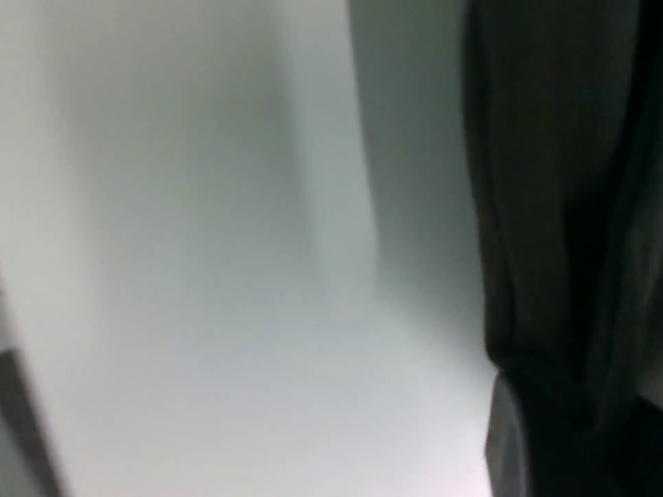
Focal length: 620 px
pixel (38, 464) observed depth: 185 mm
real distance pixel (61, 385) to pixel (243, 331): 55 mm
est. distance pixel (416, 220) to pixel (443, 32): 49 mm
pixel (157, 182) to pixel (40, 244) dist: 37 mm
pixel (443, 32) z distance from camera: 161 mm
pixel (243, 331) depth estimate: 178 mm
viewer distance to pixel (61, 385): 180 mm
